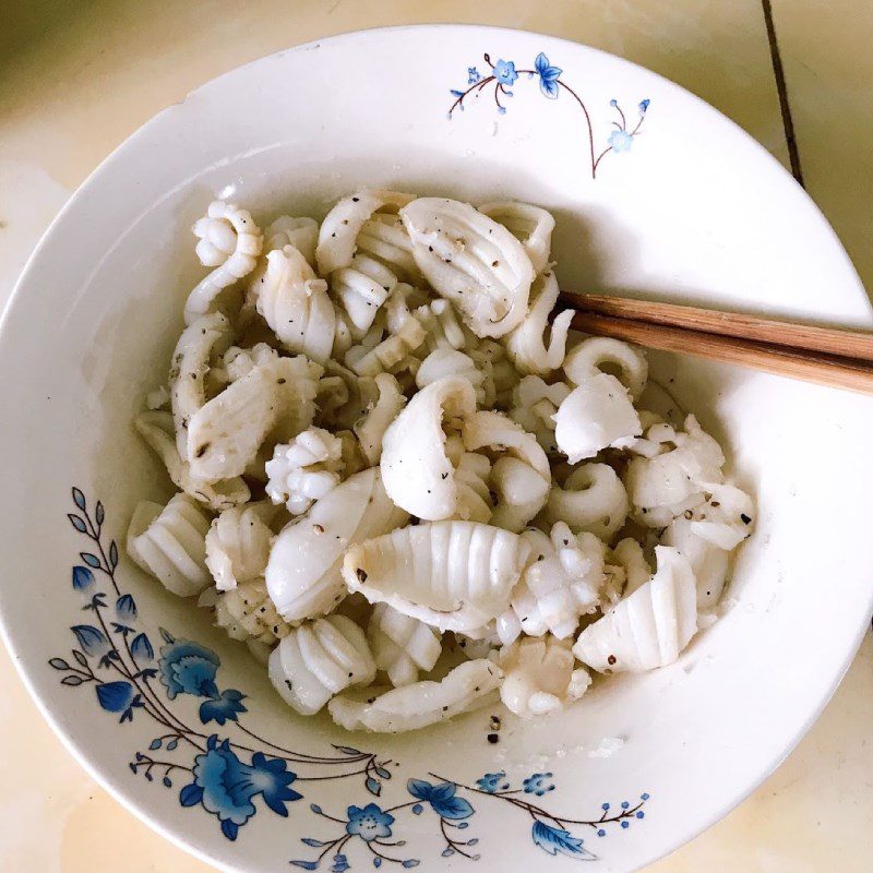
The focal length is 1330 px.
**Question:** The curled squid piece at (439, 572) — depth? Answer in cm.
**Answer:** 33.1

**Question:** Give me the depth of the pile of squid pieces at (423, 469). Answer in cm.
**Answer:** 32.9

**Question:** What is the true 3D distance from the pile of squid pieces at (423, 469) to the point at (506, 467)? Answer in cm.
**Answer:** 3.0

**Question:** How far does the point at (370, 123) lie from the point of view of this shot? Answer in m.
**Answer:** 0.357

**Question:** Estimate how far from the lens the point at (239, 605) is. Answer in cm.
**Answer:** 34.1

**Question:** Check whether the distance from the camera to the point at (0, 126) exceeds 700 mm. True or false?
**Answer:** false

